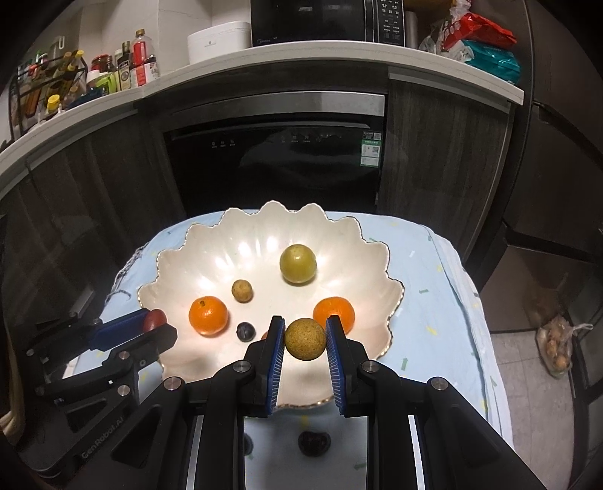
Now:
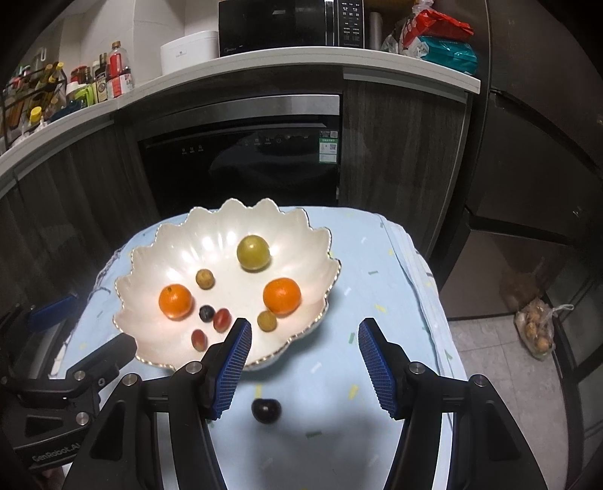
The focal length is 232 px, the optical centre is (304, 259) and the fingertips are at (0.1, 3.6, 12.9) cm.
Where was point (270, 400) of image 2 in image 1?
[319, 434]
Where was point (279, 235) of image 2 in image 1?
[326, 245]
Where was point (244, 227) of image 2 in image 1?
[285, 233]
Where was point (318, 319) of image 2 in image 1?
[385, 352]
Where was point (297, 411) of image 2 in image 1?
[347, 443]
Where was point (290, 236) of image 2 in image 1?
[338, 247]
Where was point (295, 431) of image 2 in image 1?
[343, 462]
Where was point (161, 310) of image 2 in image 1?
[192, 325]
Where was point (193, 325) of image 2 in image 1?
[229, 344]
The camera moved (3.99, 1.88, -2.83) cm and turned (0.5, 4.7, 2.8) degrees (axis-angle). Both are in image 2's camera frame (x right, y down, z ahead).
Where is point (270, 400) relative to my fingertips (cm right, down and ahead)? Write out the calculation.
Same point in image 1: (319, 434)
Lens distortion: too large to triangulate
Depth by eye ≈ 18.1 cm
Right of the camera ≈ -3.1 cm
Down from the camera ≈ 12.8 cm
From the fingertips = (right, down, depth) - fingertips = (-3.1, 12.8, 18.1) - (0.1, 3.6, 12.9) = (-3.2, 9.2, 5.2) cm
Between the fingers? no
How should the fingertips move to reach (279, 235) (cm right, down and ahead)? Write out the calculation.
Same point in image 1: (326, 245)
Lens distortion: small
Corrected for the turn = (326, 245) rotated by (-0.5, -4.7, -2.8) degrees = (306, 246)
Disparity in x = 306 - 279 = 27 px
Pixels from centre = 306 - 304 = 2 px
Depth = (focal length * move right - pixels from centre * move ahead) / disparity = (232 * 3.99 - 2 * (-2.83)) / 27 = (925.68 - (-5.66)) / 27 = 931.34 / 27 = 34.5 cm
Right of the camera = (x - centre x) * depth / focal length = (279 - 304) * 34.5 / 232 = -3.7 cm
Down from the camera = (y - centre y) * depth / focal length = (235 - 259) * 34.5 / 232 = -3.6 cm
From the fingertips = (right, down, depth) - fingertips = (-3.7, -3.6, 34.5) - (0.1, 3.6, 12.9) = (-3.8, -7.2, 21.6) cm
Between the fingers? no
